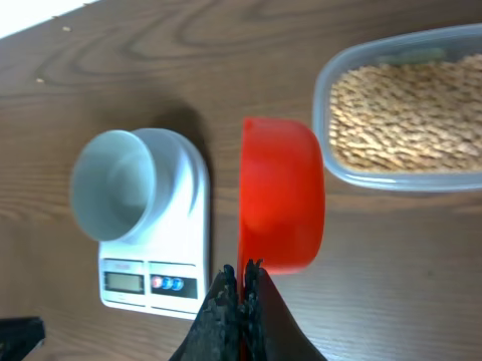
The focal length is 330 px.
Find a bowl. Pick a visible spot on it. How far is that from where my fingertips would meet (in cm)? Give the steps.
Where the fingertips would meet: at (231, 298), depth ≈ 9.5 cm
Bowl: at (446, 44), depth ≈ 24.6 cm
Forward = object depth − fingertip depth = 24.6 − 9.5 = 15.1 cm
Right of the fingertips ≈ 16.4 cm
Down from the fingertips ≈ -13.7 cm
Distance = √(forward² + right² + down²) = √(15.1² + 16.4² + (-13.7)²) = 26.2 cm
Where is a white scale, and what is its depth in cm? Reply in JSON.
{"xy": [153, 264], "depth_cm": 38.4}
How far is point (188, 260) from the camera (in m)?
0.365
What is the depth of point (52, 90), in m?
0.540
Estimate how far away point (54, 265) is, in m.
0.483
